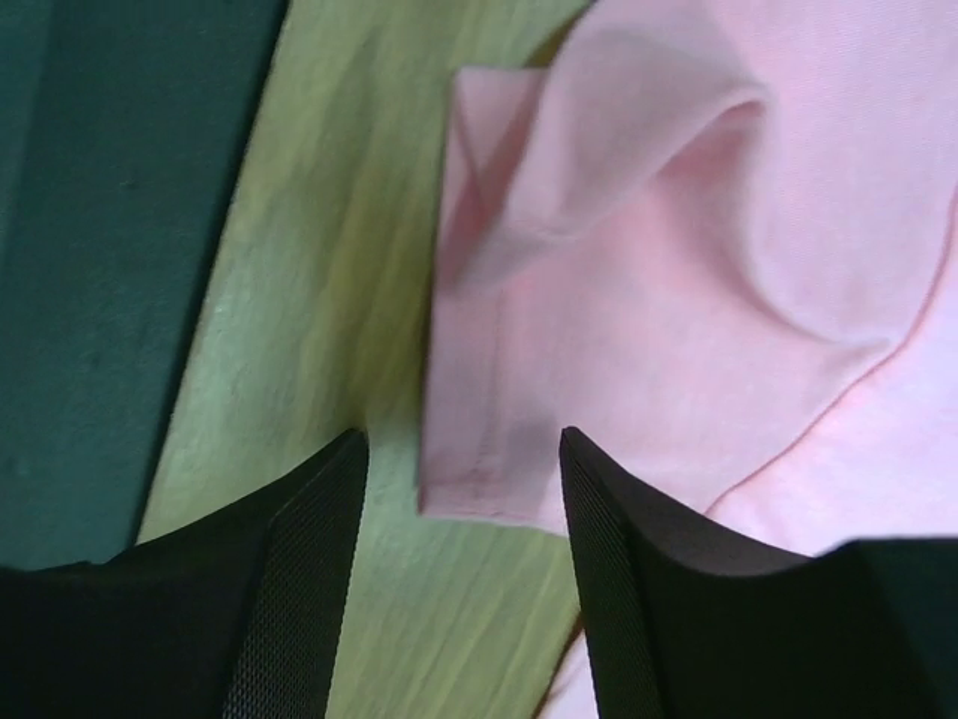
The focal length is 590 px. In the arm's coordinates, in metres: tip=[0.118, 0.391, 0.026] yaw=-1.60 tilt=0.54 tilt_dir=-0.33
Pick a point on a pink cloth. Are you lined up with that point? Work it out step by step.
Pink cloth: pixel (696, 261)
Going straight down, the gripper lands at: (457, 427)
Offset right in the picture ≈ 0.061 m
Offset up in the picture ≈ 0.042 m
Picture right, in the arm's axes = (cos(yaw), sin(yaw)) = (cos(-1.60), sin(-1.60)) = (-0.029, -1.000)
Picture up, in the arm's axes = (-sin(yaw), cos(yaw)) = (1.000, -0.029)
Move = offset right · picture right + offset up · picture up = 0.061 · (-0.029, -1.000) + 0.042 · (1.000, -0.029) = (0.040, -0.062) m
Goal = tip + move = (0.118, 0.391) + (0.040, -0.062) = (0.158, 0.329) m
Length of the move = √(0.040² + (-0.062)²) = 0.074 m
Lined up (within 0.02 m)? 0.074 ≥ 0.02, so no
